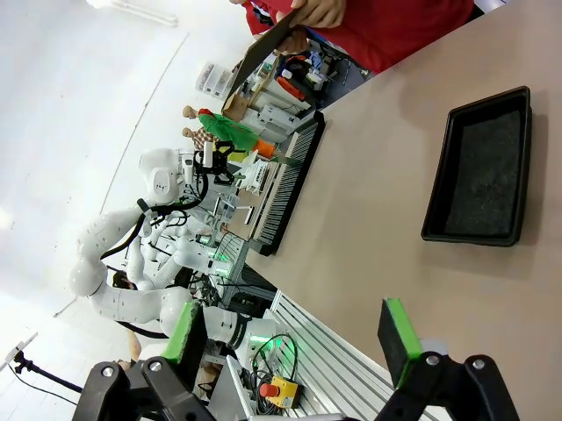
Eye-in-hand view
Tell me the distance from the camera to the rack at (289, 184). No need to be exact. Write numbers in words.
ninety-nine centimetres

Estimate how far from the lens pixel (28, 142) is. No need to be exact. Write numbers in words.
four hundred eleven centimetres

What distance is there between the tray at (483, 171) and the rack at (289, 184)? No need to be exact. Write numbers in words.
seventy-one centimetres

